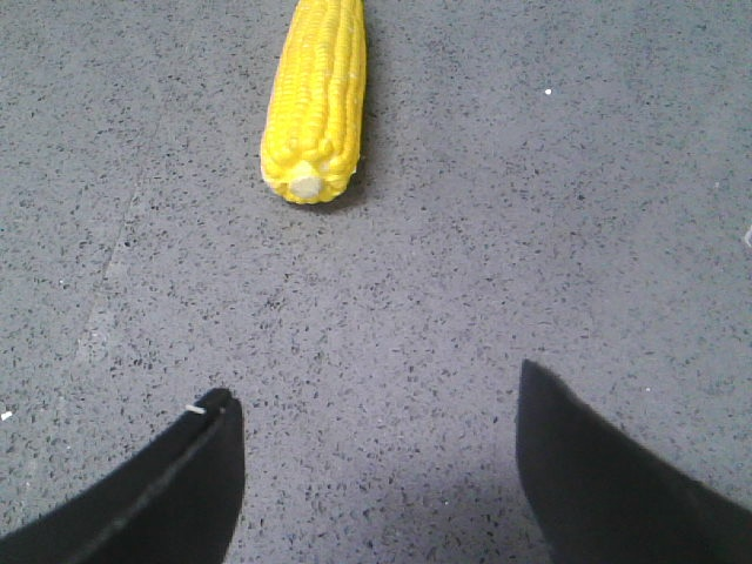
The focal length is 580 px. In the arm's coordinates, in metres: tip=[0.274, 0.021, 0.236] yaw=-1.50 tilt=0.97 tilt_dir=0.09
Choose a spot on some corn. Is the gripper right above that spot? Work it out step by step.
Corn: at (314, 118)
Going straight down, the gripper lands at: (398, 542)
Error right in the picture ~ -0.032 m
Error up in the picture ~ 0.173 m
Picture right, in the arm's axes = (cos(yaw), sin(yaw)) = (cos(-1.50), sin(-1.50)) = (0.071, -0.997)
Picture up, in the arm's axes = (-sin(yaw), cos(yaw)) = (0.997, 0.071)
Move = error right * picture right + error up * picture up = -0.032 * (0.071, -0.997) + 0.173 * (0.997, 0.071) = (0.170, 0.044) m
Target = tip + move = (0.274, 0.021) + (0.170, 0.044) = (0.444, 0.065) m
Length of the move = sqrt(0.170**2 + 0.044**2) = 0.176 m
Lined up (within 0.02 m)? 0.176 >= 0.02, so no
